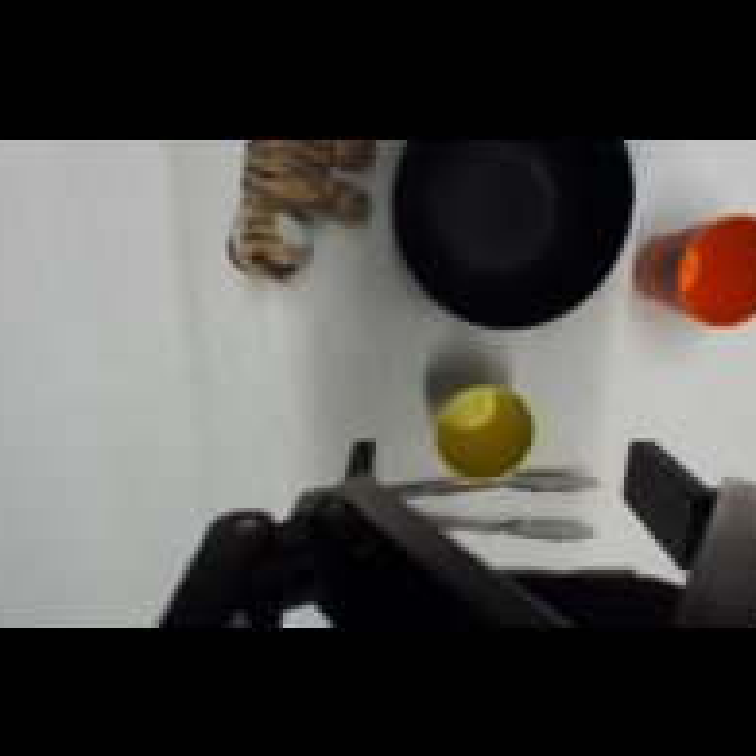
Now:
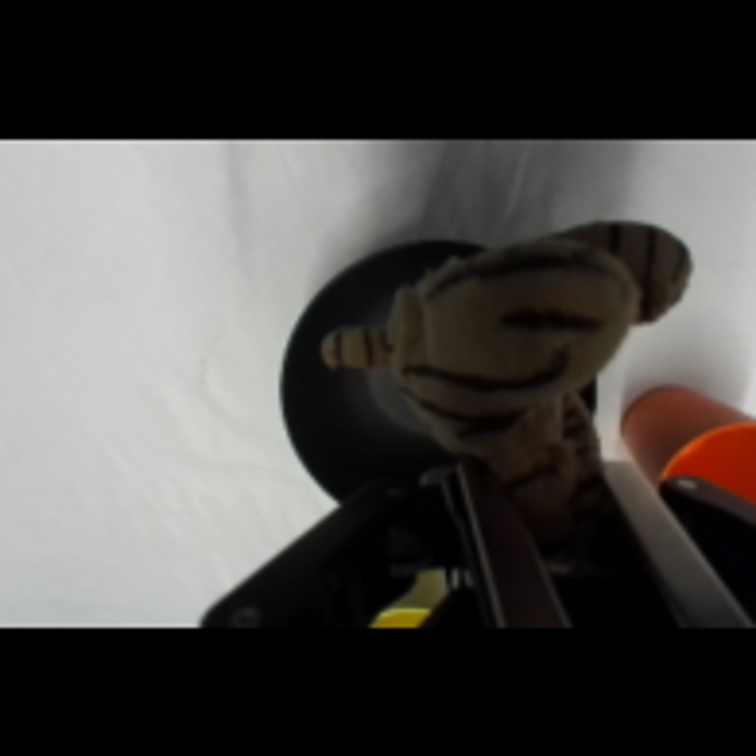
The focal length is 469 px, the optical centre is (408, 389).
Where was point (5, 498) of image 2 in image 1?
[91, 336]
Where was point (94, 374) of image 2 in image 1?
[198, 211]
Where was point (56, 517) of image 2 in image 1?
[138, 356]
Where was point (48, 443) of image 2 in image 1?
[143, 279]
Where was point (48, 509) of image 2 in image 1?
[132, 348]
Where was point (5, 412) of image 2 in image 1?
[106, 247]
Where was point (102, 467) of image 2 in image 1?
[192, 303]
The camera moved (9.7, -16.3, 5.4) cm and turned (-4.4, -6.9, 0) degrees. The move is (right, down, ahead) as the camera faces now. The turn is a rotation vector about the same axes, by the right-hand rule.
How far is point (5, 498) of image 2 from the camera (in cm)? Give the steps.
In image 1: (91, 336)
Lens distortion: small
Corrected for the turn = (91, 336) rotated by (4.4, 6.9, 0) degrees = (165, 304)
Shift in y = 304 - 498 = -194 px
Pixels from centre = 304 - 389 = -85 px
Depth = (focal length * move down - pixels from centre * move ahead) / shift = (469 * (-16.3) - (-85) * 5.4) / (-194) = (-7644.7 - (-459)) / (-194) = -7185.7 / (-194) = 37.0 cm
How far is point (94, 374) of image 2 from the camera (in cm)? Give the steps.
In image 1: (198, 211)
Lens distortion: small
Corrected for the turn = (198, 211) rotated by (4.4, 6.9, 0) degrees = (257, 178)
Shift in y = 178 - 374 = -196 px
Pixels from centre = 178 - 389 = -211 px
Depth = (focal length * move down - pixels from centre * move ahead) / shift = (469 * (-16.3) - (-211) * 5.4) / (-196) = (-7644.7 - (-1139.4)) / (-196) = -6505.3 / (-196) = 33.2 cm
